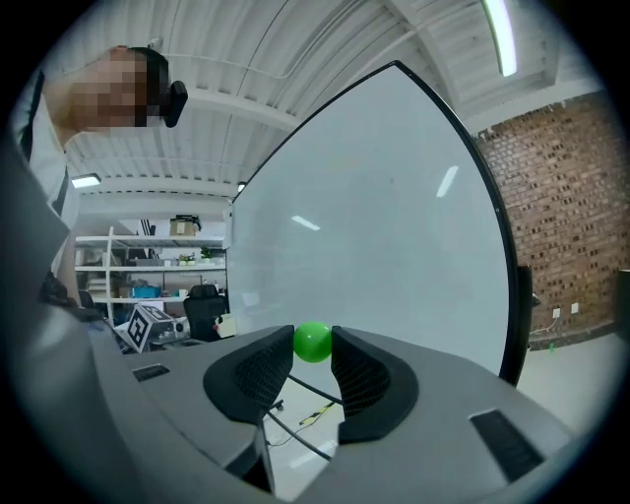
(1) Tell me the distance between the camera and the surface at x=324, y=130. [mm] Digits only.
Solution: 373
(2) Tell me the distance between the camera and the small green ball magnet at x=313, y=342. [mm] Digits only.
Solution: 97
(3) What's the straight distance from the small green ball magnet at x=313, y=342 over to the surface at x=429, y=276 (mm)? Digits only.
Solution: 217
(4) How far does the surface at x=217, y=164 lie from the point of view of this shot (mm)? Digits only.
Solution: 1821
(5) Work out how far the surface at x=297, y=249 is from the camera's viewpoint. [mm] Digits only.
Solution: 419
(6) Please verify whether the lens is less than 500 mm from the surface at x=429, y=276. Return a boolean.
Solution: true
